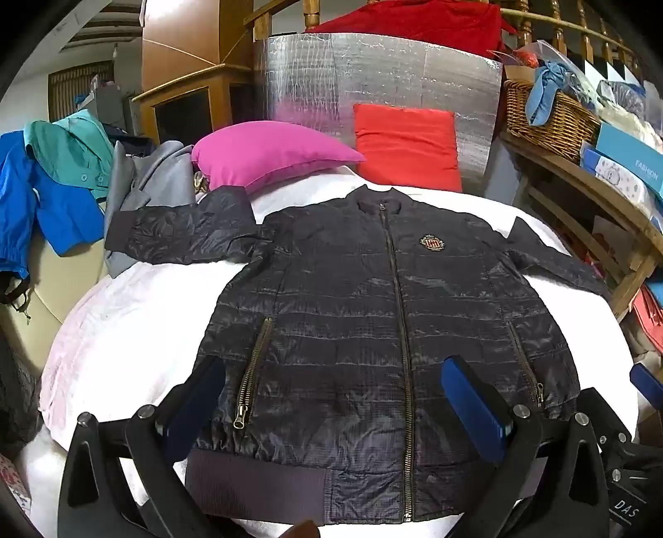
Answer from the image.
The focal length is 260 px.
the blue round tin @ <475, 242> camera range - Blue round tin not found.
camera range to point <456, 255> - 40.8cm.
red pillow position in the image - <408, 145>
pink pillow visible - Yep.
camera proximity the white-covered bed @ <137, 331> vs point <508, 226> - The white-covered bed @ <137, 331>.
